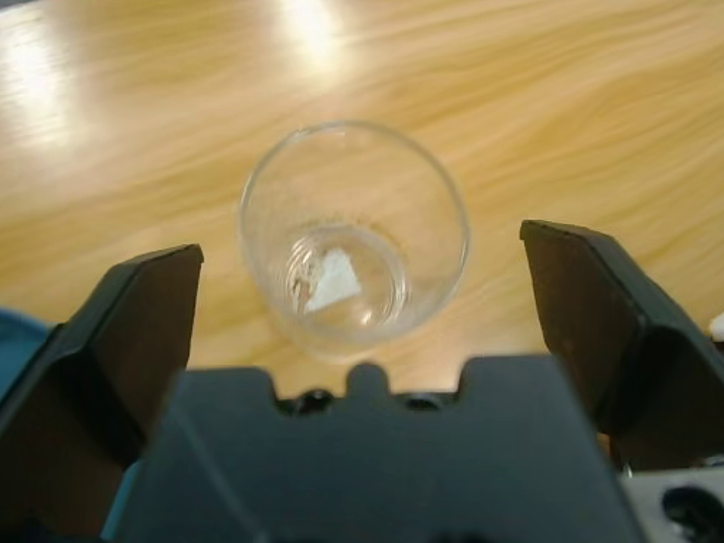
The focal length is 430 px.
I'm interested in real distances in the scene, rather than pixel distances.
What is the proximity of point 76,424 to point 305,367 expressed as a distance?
126mm

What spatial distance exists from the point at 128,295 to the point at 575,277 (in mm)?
94

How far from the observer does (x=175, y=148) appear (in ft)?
0.72

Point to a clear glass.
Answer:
[354,239]

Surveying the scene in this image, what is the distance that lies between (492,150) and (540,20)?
4.28 inches

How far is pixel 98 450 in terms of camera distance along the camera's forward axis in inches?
3.13

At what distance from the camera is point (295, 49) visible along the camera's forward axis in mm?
248

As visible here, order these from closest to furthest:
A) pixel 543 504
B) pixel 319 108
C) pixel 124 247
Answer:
pixel 543 504
pixel 124 247
pixel 319 108

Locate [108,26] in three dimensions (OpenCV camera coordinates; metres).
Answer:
(-0.141, -0.137, 0.236)

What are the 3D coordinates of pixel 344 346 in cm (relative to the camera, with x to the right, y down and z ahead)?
(-0.8, 3.5, 20.0)

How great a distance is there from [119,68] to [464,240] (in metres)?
0.21

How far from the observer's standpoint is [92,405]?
7.6 centimetres

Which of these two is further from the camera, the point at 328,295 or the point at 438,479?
the point at 328,295

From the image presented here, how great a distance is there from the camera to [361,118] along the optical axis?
24.0 cm

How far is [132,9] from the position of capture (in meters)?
0.24

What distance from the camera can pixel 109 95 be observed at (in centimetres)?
22.3

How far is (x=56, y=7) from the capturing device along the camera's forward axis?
23.5 cm

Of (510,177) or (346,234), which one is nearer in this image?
(346,234)
